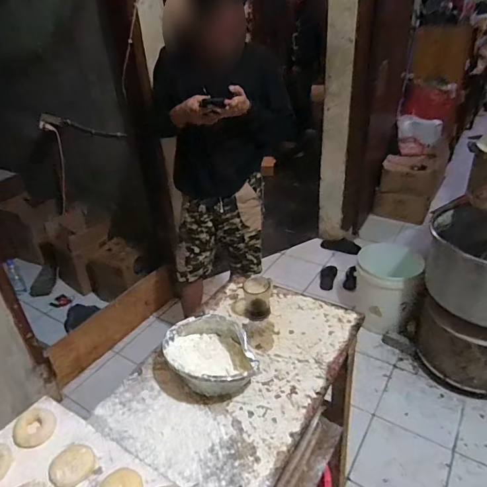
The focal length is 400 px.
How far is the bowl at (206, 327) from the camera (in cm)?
85.5
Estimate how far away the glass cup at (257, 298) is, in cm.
102.5
